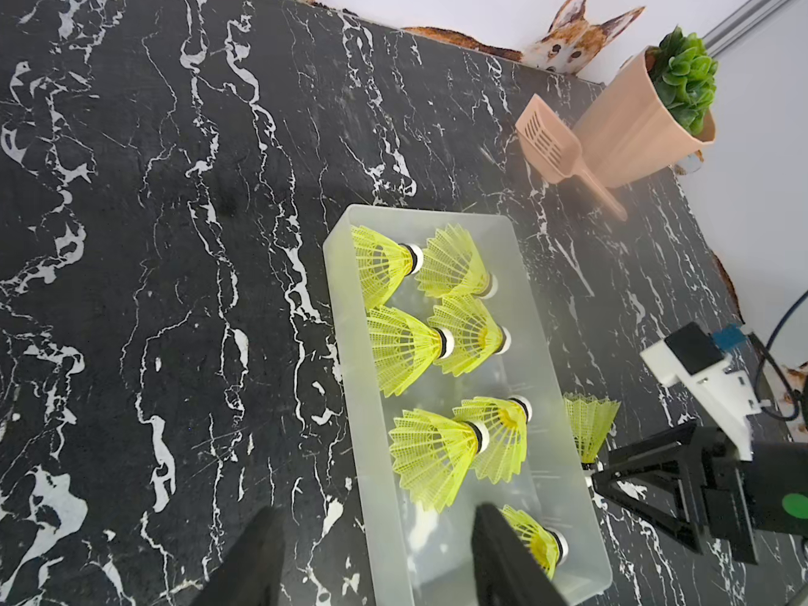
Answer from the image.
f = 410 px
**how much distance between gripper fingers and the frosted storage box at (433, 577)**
256 millimeters

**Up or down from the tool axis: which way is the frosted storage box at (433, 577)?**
down

